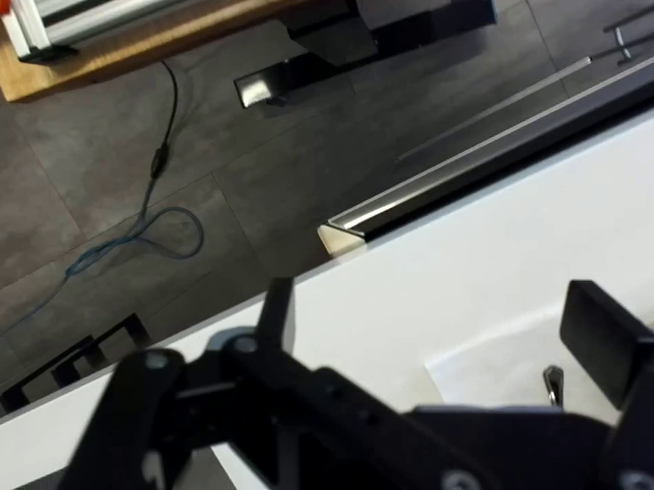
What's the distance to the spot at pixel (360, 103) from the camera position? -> Approximately 135.7 centimetres.
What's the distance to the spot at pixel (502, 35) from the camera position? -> Approximately 127.1 centimetres.
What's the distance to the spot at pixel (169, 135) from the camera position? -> Approximately 146.0 centimetres.
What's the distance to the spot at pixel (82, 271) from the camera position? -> Approximately 161.4 centimetres.
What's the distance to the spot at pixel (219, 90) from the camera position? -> Approximately 140.6 centimetres.
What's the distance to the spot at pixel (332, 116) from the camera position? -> Approximately 137.5 centimetres.
